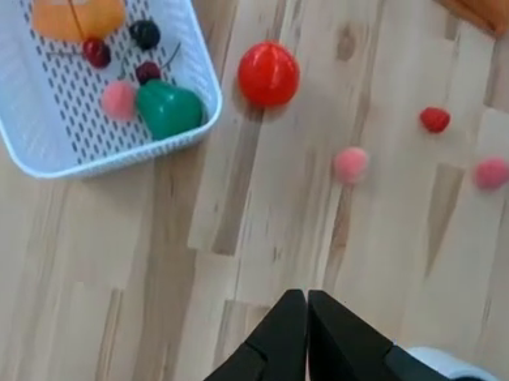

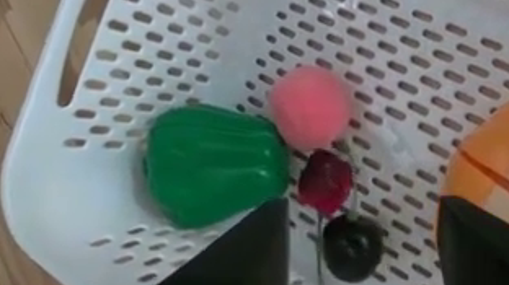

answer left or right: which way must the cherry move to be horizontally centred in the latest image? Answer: left
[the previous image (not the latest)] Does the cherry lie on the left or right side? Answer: left
